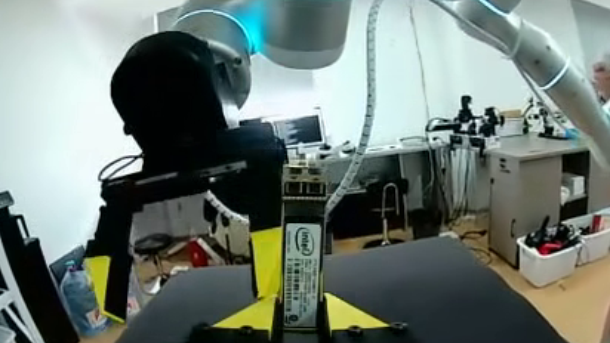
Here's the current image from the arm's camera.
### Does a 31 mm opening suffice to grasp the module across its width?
Yes.

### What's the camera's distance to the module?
102 mm.

